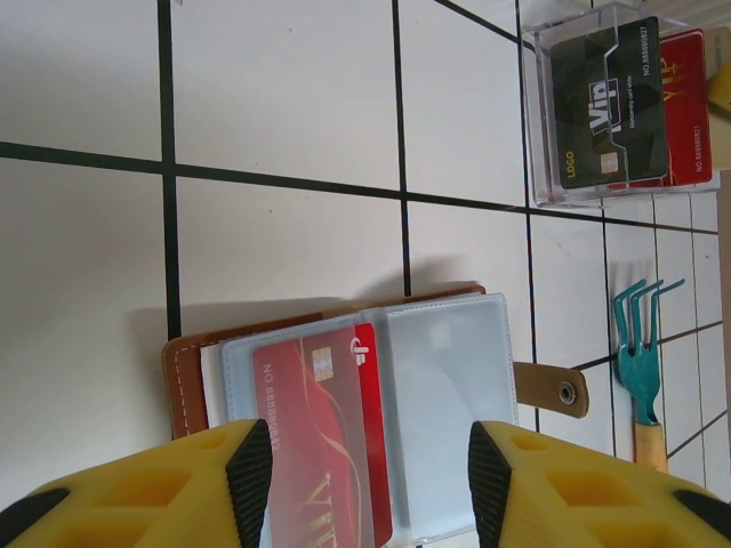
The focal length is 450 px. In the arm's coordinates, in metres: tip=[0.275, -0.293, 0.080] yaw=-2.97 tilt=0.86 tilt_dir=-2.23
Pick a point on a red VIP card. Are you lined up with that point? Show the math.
Red VIP card: pixel (315, 383)
Spot straight below the gripper: (248, 399)
Error right in the picture: about 0.024 m
Error up in the picture: about 0.003 m
Picture right, in the arm's axes = (cos(yaw), sin(yaw)) = (cos(-2.97), sin(-2.97)) = (-0.985, -0.171)
Picture up, in the arm's axes = (-sin(yaw), cos(yaw)) = (0.171, -0.985)
Move = error right * picture right + error up * picture up = 0.024 * (-0.985, -0.171) + 0.003 * (0.171, -0.985) = (-0.023, -0.007) m
New position = tip + move = (0.275, -0.293) + (-0.023, -0.007) = (0.252, -0.300) m
Distance to move = sqrt((-0.023)^2 + (-0.007)^2) = 0.024 m
Lined up (within 0.02 m)? 0.024 >= 0.02, so no
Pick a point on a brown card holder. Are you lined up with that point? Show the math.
Brown card holder: pixel (539, 383)
Spot straight below the gripper: (248, 399)
Error right in the picture: about 0.142 m
Error up in the picture: about -0.008 m (as if seen from straight overhead; perspective puts the point's pixel above the landing spot)
Picture right, in the arm's axes = (cos(yaw), sin(yaw)) = (cos(-2.97), sin(-2.97)) = (-0.985, -0.171)
Picture up, in the arm's axes = (-sin(yaw), cos(yaw)) = (0.171, -0.985)
Move = error right * picture right + error up * picture up = 0.142 * (-0.985, -0.171) + (-0.008) * (0.171, -0.985) = (-0.141, -0.016) m
New position = tip + move = (0.275, -0.293) + (-0.141, -0.016) = (0.134, -0.309) m
Distance to move = sqrt((-0.141)^2 + (-0.016)^2) = 0.142 m
Lined up (within 0.02 m)? 0.142 >= 0.02, so no
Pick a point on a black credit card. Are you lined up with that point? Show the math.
Black credit card: pixel (610, 113)
Spot straight below the gripper: (248, 399)
Error right in the picture: about 0.189 m
Error up in the picture: about 0.133 m
Picture right, in the arm's axes = (cos(yaw), sin(yaw)) = (cos(-2.97), sin(-2.97)) = (-0.985, -0.171)
Picture up, in the arm's axes = (-sin(yaw), cos(yaw)) = (0.171, -0.985)
Move = error right * picture right + error up * picture up = 0.189 * (-0.985, -0.171) + 0.133 * (0.171, -0.985) = (-0.163, -0.163) m
New position = tip + move = (0.275, -0.293) + (-0.163, -0.163) = (0.112, -0.456) m
Distance to move = sqrt((-0.163)^2 + (-0.163)^2) = 0.231 m
Lined up (within 0.02 m)? 0.231 >= 0.02, so no
